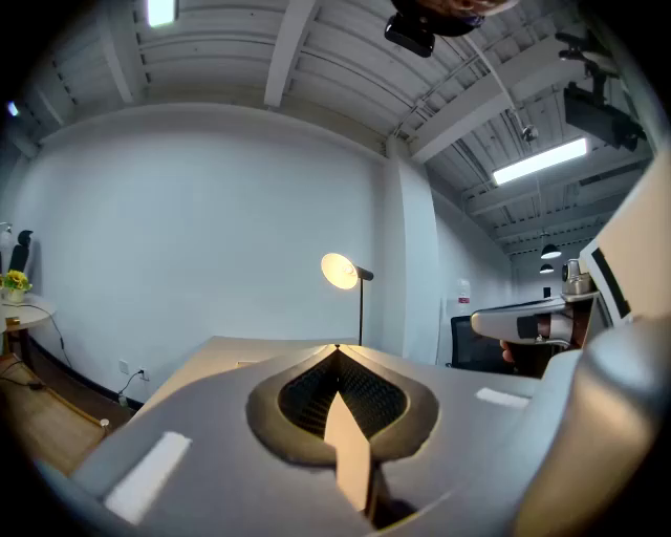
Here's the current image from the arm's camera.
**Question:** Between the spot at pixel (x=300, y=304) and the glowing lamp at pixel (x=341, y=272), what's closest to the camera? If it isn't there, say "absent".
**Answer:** The glowing lamp at pixel (x=341, y=272).

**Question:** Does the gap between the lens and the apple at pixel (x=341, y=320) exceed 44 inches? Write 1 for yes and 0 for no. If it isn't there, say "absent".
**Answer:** absent

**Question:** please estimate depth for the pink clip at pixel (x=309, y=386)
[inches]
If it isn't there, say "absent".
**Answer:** absent

